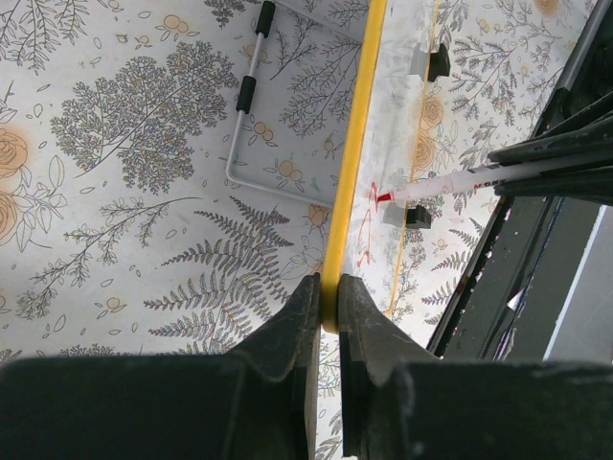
### Estimate how far from the lens the spot at pixel x=6, y=44 is. (in cm)
approx. 27.3 cm

### Pick the nearer of the spot at pixel x=364, y=202 and the spot at pixel x=601, y=103.
the spot at pixel x=364, y=202

### Which is at less depth: the spot at pixel x=39, y=145 or the spot at pixel x=361, y=213?
the spot at pixel x=361, y=213

### Could you estimate how much farther the spot at pixel x=536, y=310 is from the camera than the spot at pixel x=297, y=68, in cm?
approx. 7.7 cm

### distance from the spot at pixel x=6, y=44 to the spot at pixel x=297, y=68, in cm?
approx. 19.1 cm

